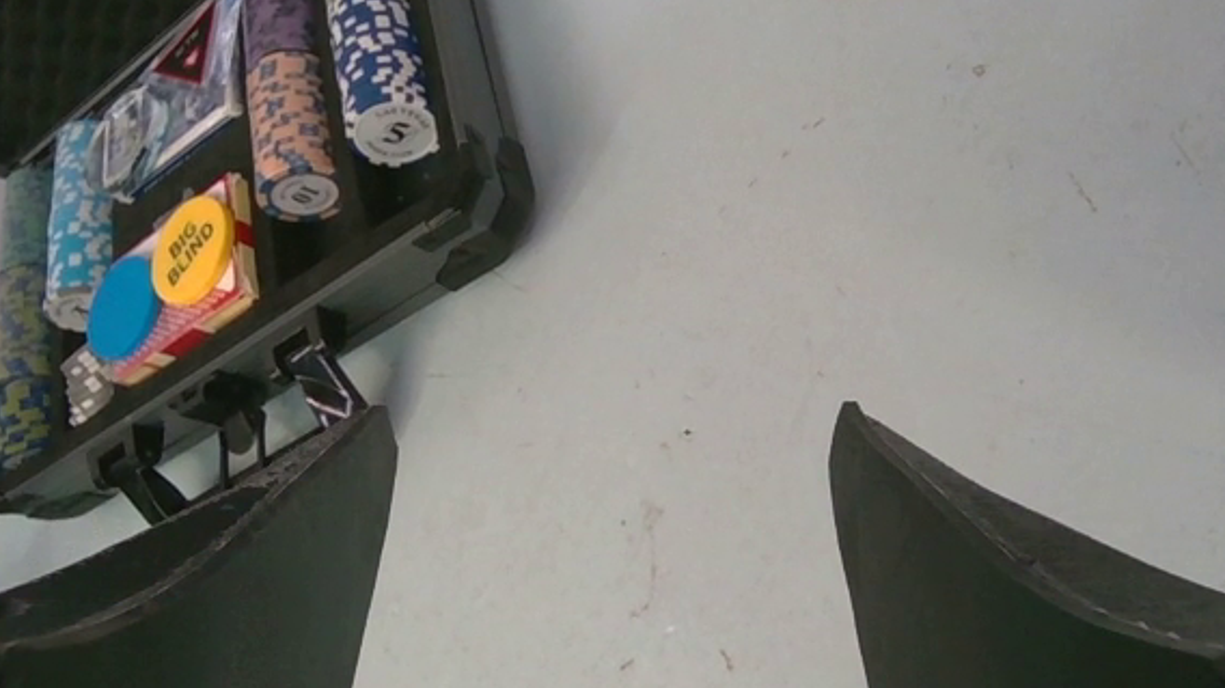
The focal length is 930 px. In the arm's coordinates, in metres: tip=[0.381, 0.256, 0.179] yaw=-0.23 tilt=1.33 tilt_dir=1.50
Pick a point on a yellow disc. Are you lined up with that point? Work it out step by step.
Yellow disc: at (195, 244)
Going straight down, the gripper lands at: (901, 558)
Offset right in the picture ~ -0.273 m
Offset up in the picture ~ 0.148 m
Picture right, in the arm's axes = (cos(yaw), sin(yaw)) = (cos(-0.23), sin(-0.23)) = (0.974, -0.228)
Picture up, in the arm's axes = (-sin(yaw), cos(yaw)) = (0.228, 0.974)
Move = offset right * picture right + offset up * picture up = -0.273 * (0.974, -0.228) + 0.148 * (0.228, 0.974) = (-0.232, 0.206) m
Target = tip + move = (0.381, 0.256) + (-0.232, 0.206) = (0.149, 0.462) m
Distance to move = sqrt((-0.232)**2 + 0.206**2) = 0.310 m
Lined up (within 0.02 m)? 0.310 >= 0.02, so no
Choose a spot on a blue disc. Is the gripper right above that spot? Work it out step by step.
Blue disc: at (124, 313)
Going straight down, the gripper lands at: (901, 558)
Offset right in the picture ~ -0.322 m
Offset up in the picture ~ 0.126 m
Picture right, in the arm's axes = (cos(yaw), sin(yaw)) = (cos(-0.23), sin(-0.23)) = (0.974, -0.228)
Picture up, in the arm's axes = (-sin(yaw), cos(yaw)) = (0.228, 0.974)
Move = offset right * picture right + offset up * picture up = -0.322 * (0.974, -0.228) + 0.126 * (0.228, 0.974) = (-0.285, 0.196) m
Target = tip + move = (0.381, 0.256) + (-0.285, 0.196) = (0.096, 0.452) m
Distance to move = sqrt((-0.285)**2 + 0.196**2) = 0.346 m
Lined up (within 0.02 m)? 0.346 >= 0.02, so no
